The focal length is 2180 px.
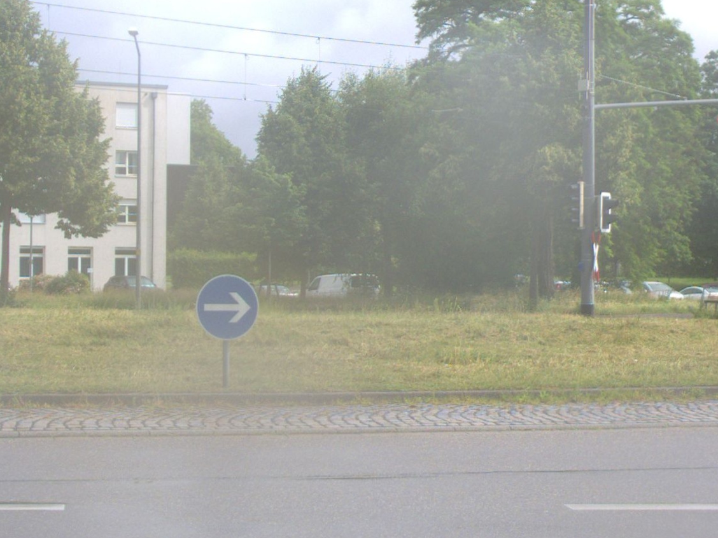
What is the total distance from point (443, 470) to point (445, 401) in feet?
15.6

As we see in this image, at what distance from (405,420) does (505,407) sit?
158 centimetres

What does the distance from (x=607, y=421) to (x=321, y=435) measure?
8.67 ft

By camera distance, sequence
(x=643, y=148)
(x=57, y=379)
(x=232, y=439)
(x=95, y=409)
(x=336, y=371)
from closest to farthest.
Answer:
(x=232, y=439) < (x=95, y=409) < (x=57, y=379) < (x=336, y=371) < (x=643, y=148)

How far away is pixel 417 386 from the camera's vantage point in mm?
19898

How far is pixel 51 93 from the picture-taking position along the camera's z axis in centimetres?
7916

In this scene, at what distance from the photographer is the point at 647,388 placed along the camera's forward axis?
67.7ft

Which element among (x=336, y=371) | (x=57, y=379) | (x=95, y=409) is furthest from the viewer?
(x=336, y=371)

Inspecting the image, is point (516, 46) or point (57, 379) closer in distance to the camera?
point (57, 379)

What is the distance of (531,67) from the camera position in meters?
78.0

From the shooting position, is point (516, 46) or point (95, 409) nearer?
point (95, 409)

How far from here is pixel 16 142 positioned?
260 feet

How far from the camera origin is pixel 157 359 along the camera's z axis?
2251cm

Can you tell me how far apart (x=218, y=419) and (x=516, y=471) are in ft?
11.6

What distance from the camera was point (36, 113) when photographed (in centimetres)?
7806

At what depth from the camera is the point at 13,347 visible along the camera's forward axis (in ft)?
80.7

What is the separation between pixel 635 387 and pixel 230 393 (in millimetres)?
3925

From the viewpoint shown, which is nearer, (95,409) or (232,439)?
(232,439)

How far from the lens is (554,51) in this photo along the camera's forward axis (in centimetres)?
7825

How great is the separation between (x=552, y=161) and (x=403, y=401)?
189ft

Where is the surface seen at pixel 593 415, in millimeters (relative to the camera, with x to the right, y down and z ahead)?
(2006, 1248, 18698)

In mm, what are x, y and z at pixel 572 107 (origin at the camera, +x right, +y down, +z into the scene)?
(7488, -5642, 76821)

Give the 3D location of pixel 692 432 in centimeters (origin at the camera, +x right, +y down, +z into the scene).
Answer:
(282, 137, 1849)
